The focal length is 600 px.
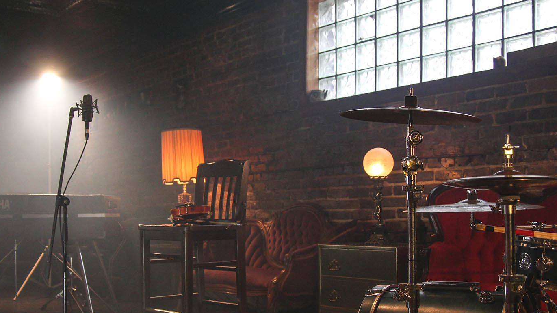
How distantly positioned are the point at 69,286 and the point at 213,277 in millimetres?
1587

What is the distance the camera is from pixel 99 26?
805 centimetres

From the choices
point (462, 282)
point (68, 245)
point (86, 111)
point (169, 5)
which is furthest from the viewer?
point (169, 5)

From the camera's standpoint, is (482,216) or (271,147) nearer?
(482,216)

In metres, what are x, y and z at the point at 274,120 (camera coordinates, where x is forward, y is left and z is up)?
(5.85, 0.04, 0.35)

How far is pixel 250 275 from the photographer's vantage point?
494 cm

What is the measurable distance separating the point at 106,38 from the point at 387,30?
466cm

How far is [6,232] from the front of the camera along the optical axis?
510 cm

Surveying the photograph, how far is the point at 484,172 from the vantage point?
425 cm

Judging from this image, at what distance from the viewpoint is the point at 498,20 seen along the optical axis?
4.37 m

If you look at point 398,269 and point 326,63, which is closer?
point 398,269

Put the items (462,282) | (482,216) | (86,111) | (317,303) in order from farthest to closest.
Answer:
1. (317,303)
2. (482,216)
3. (86,111)
4. (462,282)

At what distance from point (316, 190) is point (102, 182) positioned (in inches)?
172

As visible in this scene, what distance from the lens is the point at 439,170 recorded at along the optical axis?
4.53 metres

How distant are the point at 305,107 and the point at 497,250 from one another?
2.25 meters

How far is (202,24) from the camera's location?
682 cm

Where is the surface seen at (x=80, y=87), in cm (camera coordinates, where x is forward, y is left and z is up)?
(932, 313, 108)

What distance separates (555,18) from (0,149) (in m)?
9.34

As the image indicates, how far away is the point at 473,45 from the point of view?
4492 millimetres

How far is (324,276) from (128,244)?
10.6ft

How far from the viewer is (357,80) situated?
524 centimetres

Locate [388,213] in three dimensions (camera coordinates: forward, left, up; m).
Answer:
(4.81, -0.88, -0.46)
